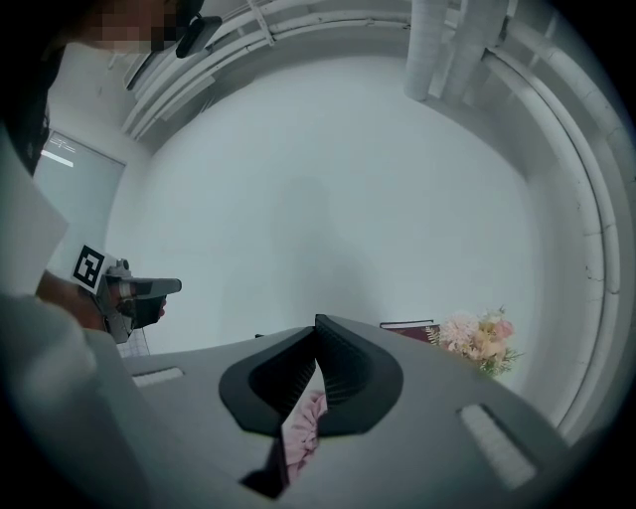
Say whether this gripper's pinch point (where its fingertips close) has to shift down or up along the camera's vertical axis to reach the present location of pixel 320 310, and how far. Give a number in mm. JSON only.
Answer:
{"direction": "down", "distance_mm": 127}

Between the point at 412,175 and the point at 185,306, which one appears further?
the point at 185,306

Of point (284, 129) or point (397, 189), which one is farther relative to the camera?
point (284, 129)

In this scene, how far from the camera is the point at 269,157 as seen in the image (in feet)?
1.85

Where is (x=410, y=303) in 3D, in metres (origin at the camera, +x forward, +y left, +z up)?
(0.389, -0.276, -0.150)

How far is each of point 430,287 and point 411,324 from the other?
12.2cm

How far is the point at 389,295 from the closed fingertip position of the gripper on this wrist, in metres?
0.38

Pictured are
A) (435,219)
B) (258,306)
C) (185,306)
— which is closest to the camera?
(435,219)

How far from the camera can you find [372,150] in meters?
0.47

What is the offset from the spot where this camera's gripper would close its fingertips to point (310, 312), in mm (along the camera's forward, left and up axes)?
(348, 14, -136)

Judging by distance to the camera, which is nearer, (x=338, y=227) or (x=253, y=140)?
(x=338, y=227)

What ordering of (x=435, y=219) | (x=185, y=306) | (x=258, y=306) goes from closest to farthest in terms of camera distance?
(x=435, y=219) < (x=258, y=306) < (x=185, y=306)

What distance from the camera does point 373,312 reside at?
0.41 meters

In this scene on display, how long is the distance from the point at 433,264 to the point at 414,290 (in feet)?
0.32

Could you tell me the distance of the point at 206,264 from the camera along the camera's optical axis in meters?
0.58

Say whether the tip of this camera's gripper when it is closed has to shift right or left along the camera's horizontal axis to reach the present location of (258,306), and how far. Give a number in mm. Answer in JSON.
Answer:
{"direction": "left", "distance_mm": 201}

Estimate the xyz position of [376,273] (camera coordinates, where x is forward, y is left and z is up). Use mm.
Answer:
(423, -173, -62)

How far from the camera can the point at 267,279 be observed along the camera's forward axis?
0.50 m

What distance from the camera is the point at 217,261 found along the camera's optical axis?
568 millimetres

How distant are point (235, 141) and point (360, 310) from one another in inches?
38.93

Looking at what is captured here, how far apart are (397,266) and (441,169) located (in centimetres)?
39.3

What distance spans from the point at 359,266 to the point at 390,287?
0.363 ft

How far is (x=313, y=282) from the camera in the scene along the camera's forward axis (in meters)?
0.46

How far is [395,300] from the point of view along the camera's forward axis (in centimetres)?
40.1

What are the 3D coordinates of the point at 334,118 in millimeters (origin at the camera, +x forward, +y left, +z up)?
(516, -73, 576)

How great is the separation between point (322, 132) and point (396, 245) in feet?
1.73

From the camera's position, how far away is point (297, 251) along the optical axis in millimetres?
487
